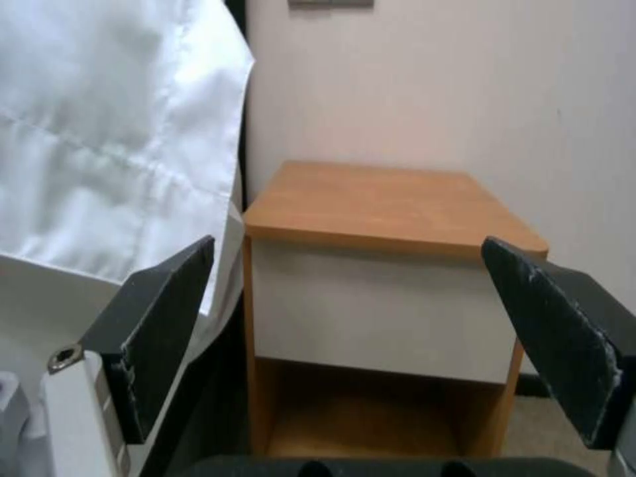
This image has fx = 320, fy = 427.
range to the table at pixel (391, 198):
530 millimeters
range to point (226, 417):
708 millimeters
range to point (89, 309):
178 millimeters
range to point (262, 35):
672 millimeters
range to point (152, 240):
161 millimeters
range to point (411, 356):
458 millimeters
